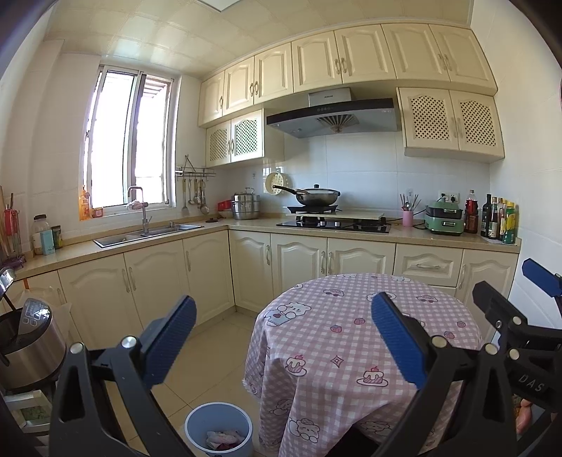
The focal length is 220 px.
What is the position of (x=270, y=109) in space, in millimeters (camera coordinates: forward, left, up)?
(1642, 108, 1078)

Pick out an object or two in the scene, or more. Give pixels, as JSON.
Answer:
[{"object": "blue bin", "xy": [197, 420]}]

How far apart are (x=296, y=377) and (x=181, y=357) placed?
4.052 ft

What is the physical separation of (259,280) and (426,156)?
1.595m

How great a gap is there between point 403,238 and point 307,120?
998 mm

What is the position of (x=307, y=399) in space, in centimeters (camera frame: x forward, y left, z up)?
(29.8, -4.3, -28.9)

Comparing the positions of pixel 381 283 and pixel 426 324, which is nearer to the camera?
pixel 426 324

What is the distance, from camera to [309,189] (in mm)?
1469

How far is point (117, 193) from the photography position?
1433mm

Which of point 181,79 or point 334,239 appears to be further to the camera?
point 181,79

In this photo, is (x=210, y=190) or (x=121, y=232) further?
(x=210, y=190)

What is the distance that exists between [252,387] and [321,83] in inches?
68.78

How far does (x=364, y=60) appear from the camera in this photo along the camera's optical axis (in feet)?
3.385

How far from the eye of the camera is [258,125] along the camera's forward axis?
1.695 metres

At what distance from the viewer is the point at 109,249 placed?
880 millimetres

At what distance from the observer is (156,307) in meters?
1.143

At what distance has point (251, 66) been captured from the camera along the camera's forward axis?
4.871ft

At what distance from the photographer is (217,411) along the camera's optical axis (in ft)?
1.999
